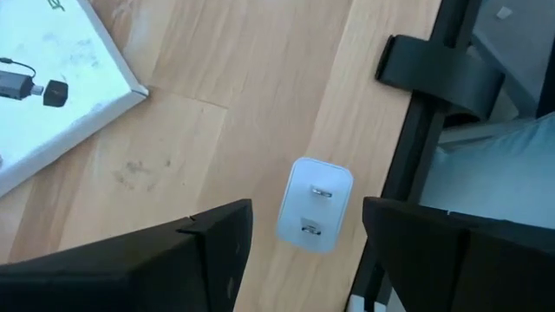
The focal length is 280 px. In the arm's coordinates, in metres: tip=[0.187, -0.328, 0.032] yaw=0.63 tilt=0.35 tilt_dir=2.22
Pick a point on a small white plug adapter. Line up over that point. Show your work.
Small white plug adapter: pixel (314, 205)
Spot straight below the gripper: (305, 207)
Error right in the image ≈ 0.003 m
Error up in the image ≈ 0.002 m
Image right, in the arm's axes = (cos(yaw), sin(yaw)) = (cos(0.63), sin(0.63)) = (0.808, 0.589)
Image up, in the arm's axes = (-sin(yaw), cos(yaw)) = (-0.589, 0.808)
Move = error right × image right + error up × image up = 0.003 × (0.808, 0.589) + 0.002 × (-0.589, 0.808) = (0.001, 0.003) m
Goal = tip + move = (0.187, -0.328) + (0.001, 0.003) = (0.188, -0.325) m
Length of the move = √(0.001² + 0.003²) = 0.003 m
Already lined up (within 0.02 m)? 0.003 < 0.02, so yes
